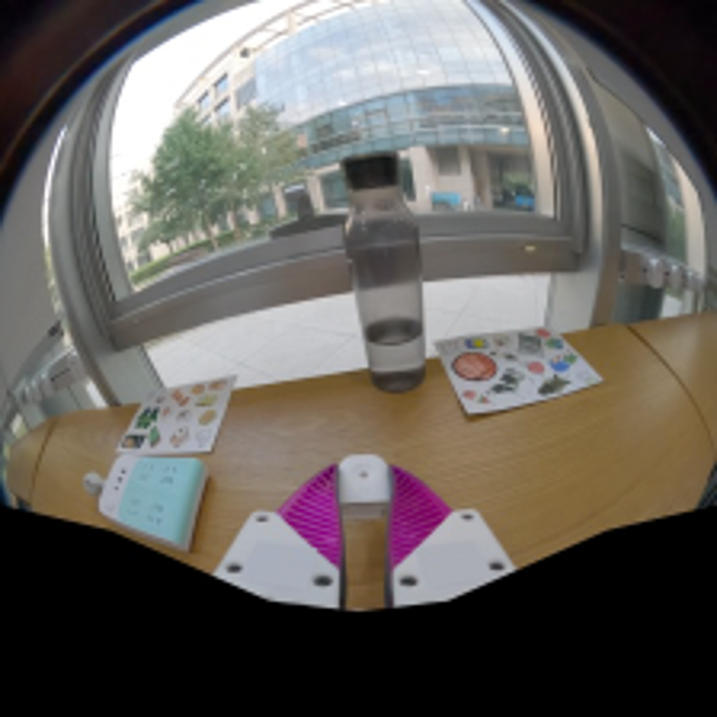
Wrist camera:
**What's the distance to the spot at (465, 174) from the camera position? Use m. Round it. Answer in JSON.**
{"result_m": 0.34}

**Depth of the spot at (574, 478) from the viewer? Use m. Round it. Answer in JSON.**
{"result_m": 0.17}

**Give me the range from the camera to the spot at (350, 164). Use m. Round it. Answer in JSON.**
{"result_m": 0.21}

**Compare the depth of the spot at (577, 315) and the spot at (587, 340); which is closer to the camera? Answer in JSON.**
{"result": "spot at (587, 340)"}

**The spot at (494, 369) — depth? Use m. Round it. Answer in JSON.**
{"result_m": 0.32}

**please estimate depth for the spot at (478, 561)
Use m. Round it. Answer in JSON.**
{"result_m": 0.06}

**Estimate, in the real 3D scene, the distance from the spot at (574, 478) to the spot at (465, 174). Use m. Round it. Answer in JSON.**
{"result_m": 0.43}

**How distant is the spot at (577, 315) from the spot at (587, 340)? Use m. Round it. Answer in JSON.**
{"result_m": 0.09}

